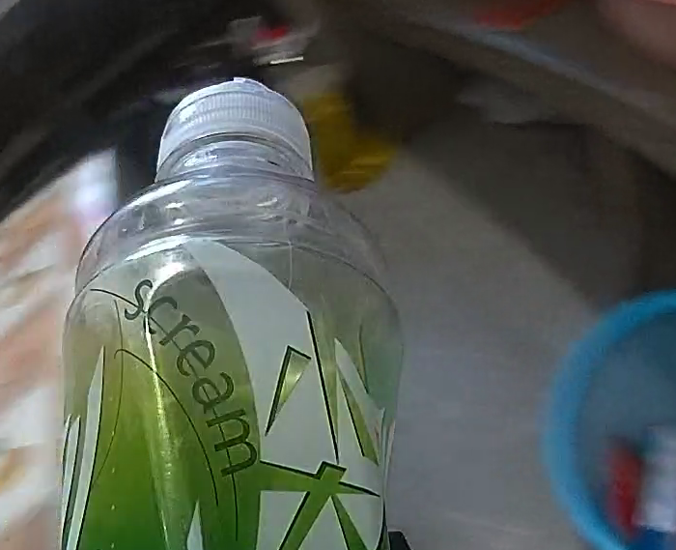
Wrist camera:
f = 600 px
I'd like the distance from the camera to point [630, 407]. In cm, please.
The depth is 48.4 centimetres.

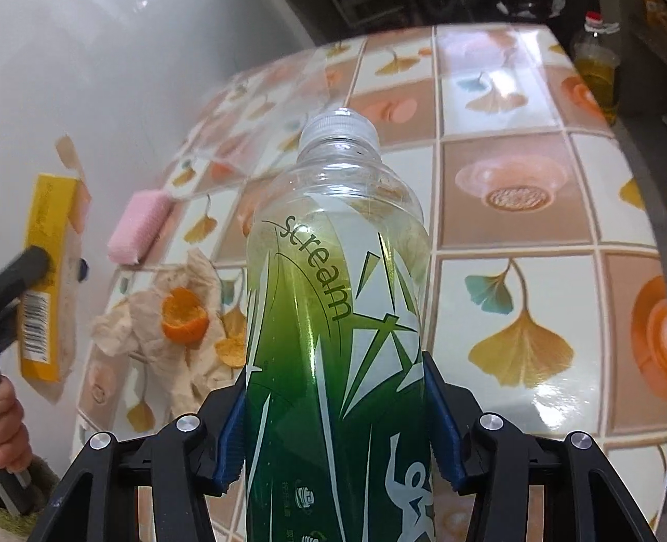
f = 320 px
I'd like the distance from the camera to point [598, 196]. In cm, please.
The depth is 13.7 centimetres.

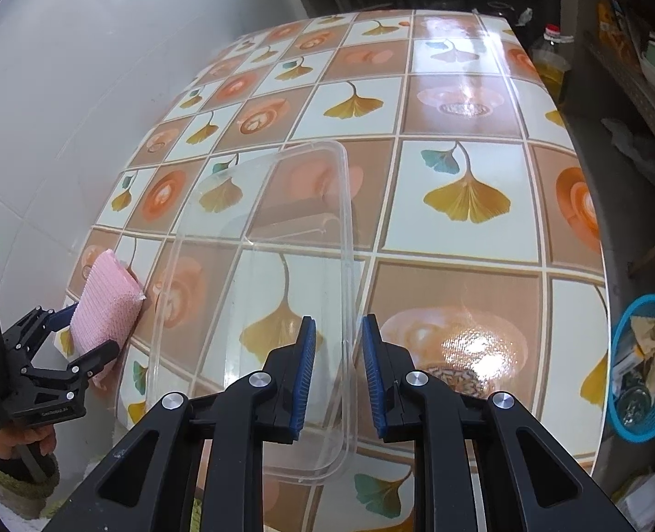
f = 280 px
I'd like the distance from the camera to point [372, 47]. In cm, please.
The depth is 26.3 centimetres.

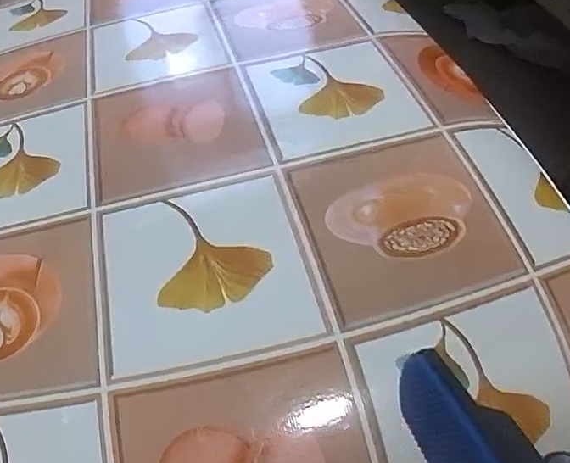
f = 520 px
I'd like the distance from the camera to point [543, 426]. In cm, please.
The depth is 18.2 centimetres.

